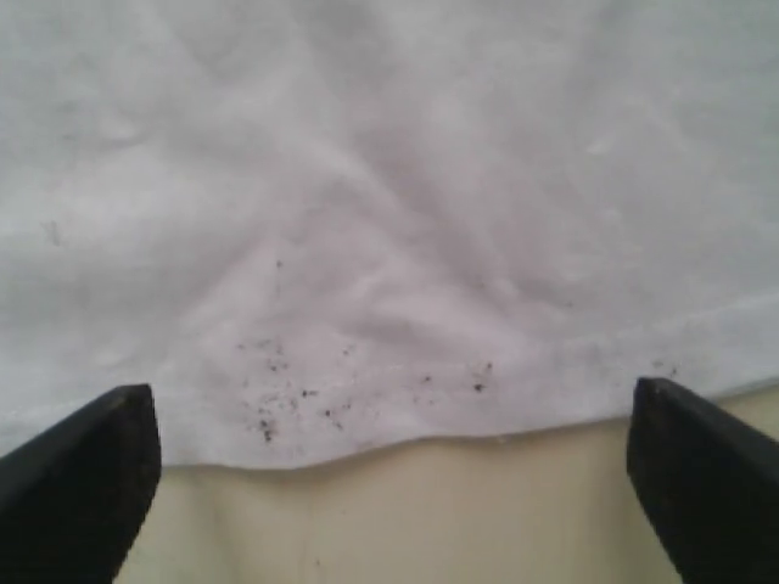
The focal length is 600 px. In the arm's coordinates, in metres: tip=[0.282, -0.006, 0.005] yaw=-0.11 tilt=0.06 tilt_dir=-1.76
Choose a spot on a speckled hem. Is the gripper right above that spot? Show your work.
Speckled hem: pixel (366, 426)
Spot straight below the gripper: (395, 378)
Gap right in the image ≈ -0.007 m
Gap up in the image ≈ -0.011 m
Image right, in the arm's axes = (cos(yaw), sin(yaw)) = (cos(-0.11), sin(-0.11)) = (0.994, -0.110)
Image up, in the arm's axes = (-sin(yaw), cos(yaw)) = (0.110, 0.994)
Move = gap right × image right + gap up × image up = -0.007 × (0.994, -0.110) + (-0.011) × (0.110, 0.994) = (-0.008, -0.010) m
Target = tip + move = (0.282, -0.006) + (-0.008, -0.010) = (0.274, -0.016) m
Distance to move = √((-0.008)² + (-0.010)²) = 0.013 m
Lined up (within 0.02 m)? 0.013 < 0.02, so yes
